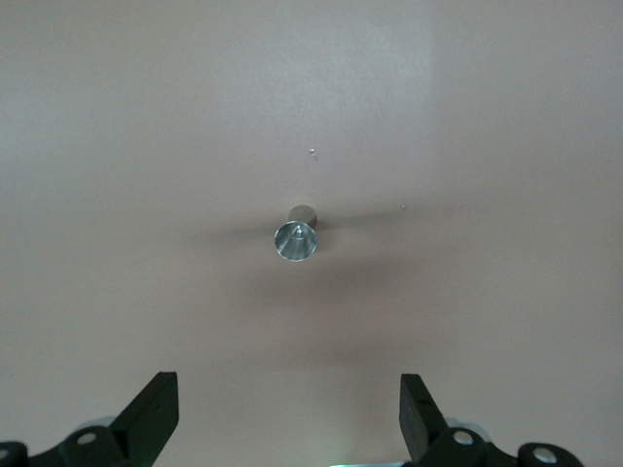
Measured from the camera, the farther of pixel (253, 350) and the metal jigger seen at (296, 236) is pixel (253, 350).
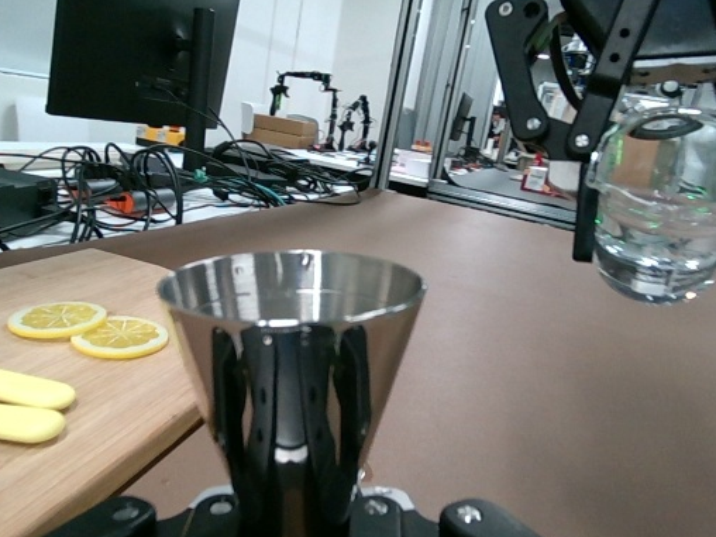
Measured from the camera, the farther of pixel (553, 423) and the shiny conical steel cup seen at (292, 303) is pixel (553, 423).
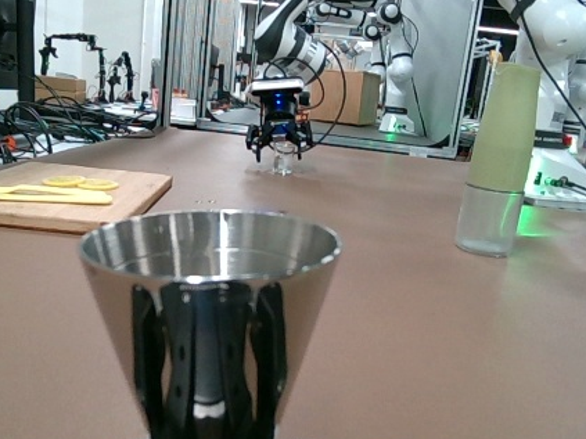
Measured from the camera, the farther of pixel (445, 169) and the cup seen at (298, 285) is pixel (445, 169).
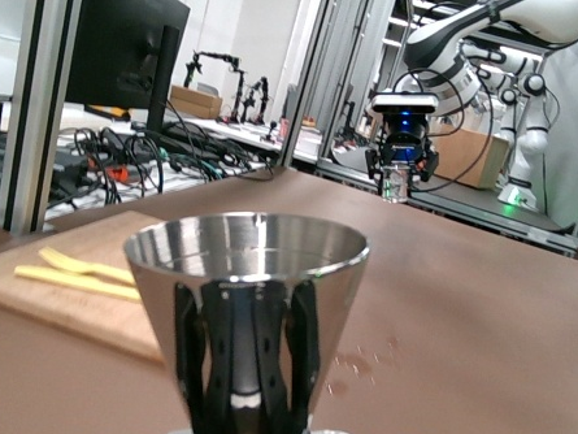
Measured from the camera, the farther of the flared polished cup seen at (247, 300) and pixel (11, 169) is pixel (11, 169).
